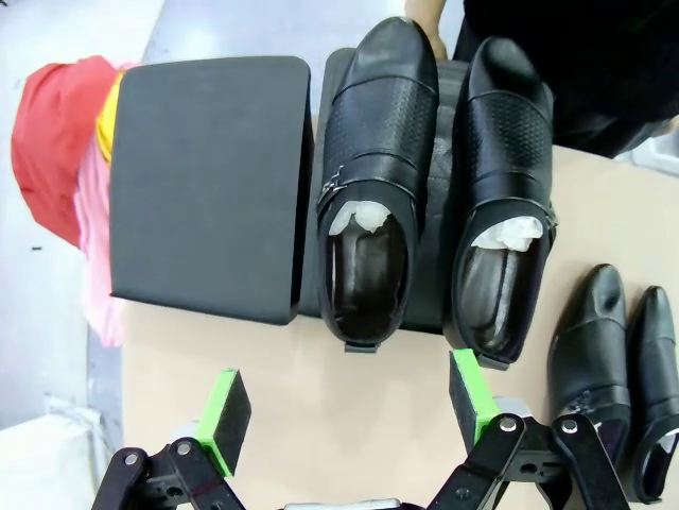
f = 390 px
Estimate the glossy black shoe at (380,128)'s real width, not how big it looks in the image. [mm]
approx. 75 millimeters

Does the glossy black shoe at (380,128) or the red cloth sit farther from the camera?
the red cloth

